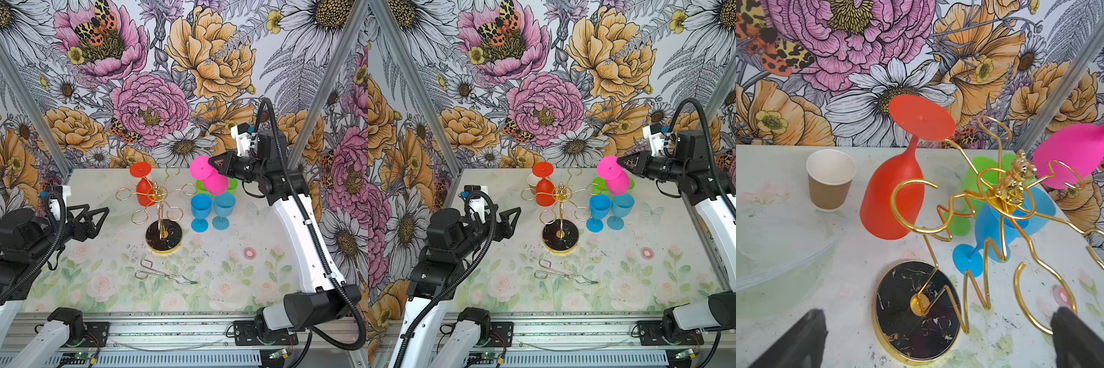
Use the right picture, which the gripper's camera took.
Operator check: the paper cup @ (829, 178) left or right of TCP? left
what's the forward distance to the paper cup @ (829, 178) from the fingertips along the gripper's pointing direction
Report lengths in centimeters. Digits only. 36.7
